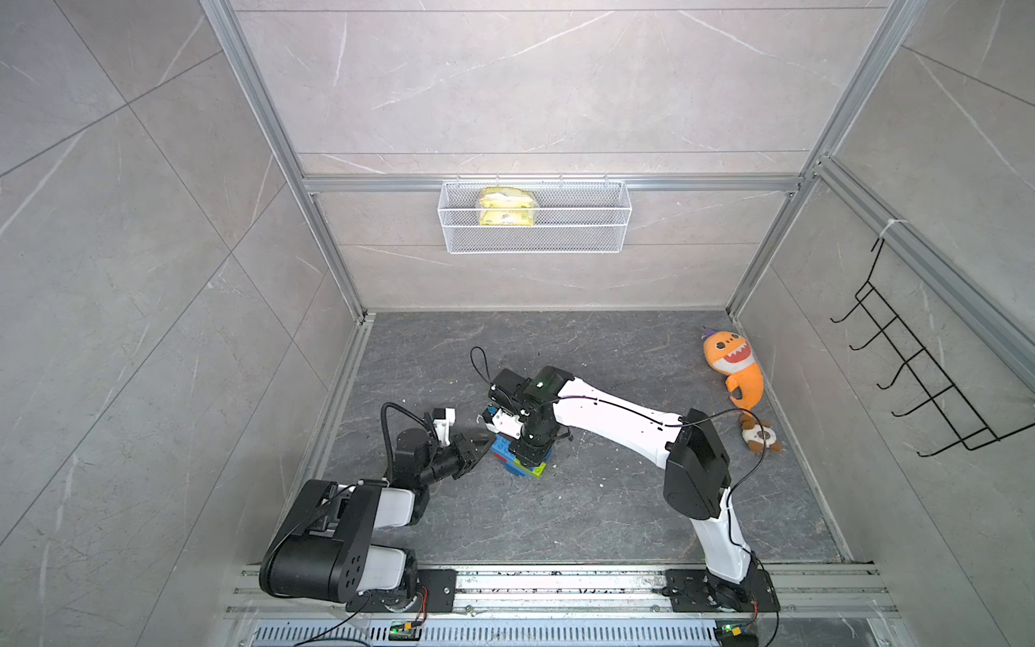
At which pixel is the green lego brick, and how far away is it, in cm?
(537, 471), 83.3 cm
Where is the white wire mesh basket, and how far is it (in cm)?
(474, 217), 90.7 cm
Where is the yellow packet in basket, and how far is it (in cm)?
(491, 197), 88.2 cm
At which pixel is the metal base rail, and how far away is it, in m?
(450, 606), 0.733 m
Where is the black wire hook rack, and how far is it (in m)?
(868, 297), 0.773 m
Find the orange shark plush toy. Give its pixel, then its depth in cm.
(730, 353), 101.9 cm
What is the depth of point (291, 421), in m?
0.945
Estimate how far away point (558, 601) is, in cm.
74.2
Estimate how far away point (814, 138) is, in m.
0.872
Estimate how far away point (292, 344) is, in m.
0.937
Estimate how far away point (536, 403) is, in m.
0.610
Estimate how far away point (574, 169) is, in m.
0.925
